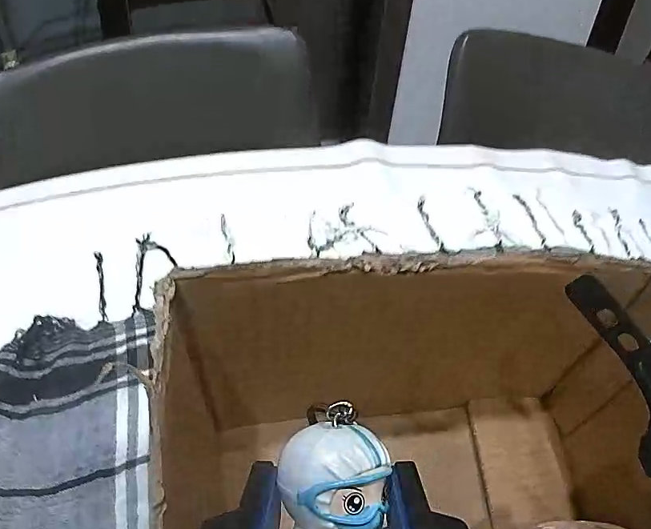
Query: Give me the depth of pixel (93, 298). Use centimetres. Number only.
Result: 35.3
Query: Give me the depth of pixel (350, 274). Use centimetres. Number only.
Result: 18.6
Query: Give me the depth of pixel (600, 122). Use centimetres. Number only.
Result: 57.0
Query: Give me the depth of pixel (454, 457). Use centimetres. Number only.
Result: 27.7
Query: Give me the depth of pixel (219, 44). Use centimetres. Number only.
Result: 44.5
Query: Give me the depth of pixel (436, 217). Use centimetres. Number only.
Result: 43.7
